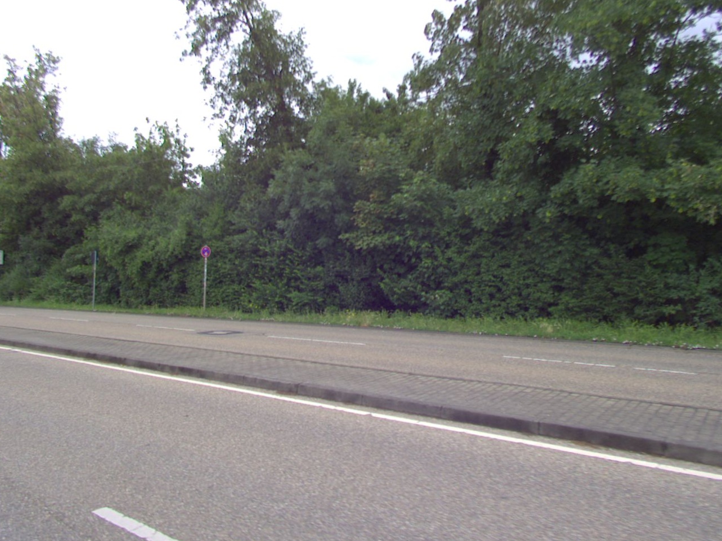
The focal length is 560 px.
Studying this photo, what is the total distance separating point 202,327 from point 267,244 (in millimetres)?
4996

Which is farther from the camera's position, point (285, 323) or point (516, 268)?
point (285, 323)

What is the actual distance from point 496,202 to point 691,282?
4614mm

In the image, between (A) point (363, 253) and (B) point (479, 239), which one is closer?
(B) point (479, 239)

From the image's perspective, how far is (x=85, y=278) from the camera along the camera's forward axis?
33430mm

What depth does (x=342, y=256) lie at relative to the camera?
19312 mm

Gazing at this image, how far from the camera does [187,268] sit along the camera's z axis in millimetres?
23440

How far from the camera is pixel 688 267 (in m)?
13.8

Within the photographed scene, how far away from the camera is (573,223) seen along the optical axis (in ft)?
49.9

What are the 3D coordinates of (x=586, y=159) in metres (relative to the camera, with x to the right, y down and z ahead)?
(5.11, -2.47, 13.46)

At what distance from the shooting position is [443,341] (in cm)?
1320

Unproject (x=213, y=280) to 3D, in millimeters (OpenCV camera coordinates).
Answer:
(-5957, 377, 22143)

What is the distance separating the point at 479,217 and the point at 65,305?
24245mm

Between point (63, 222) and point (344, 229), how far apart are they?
950 inches

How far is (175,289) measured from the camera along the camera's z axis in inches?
956

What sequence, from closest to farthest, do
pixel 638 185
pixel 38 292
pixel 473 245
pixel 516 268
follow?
pixel 638 185 < pixel 516 268 < pixel 473 245 < pixel 38 292

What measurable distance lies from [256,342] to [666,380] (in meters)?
8.00

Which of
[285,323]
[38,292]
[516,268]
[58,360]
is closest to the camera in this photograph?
[58,360]

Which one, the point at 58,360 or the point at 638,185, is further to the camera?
the point at 638,185

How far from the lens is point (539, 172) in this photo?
53.5 ft

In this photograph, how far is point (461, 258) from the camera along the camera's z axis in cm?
1651

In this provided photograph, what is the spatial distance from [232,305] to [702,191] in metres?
15.8

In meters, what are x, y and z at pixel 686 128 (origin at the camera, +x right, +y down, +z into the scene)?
(9.05, -3.87, 16.79)
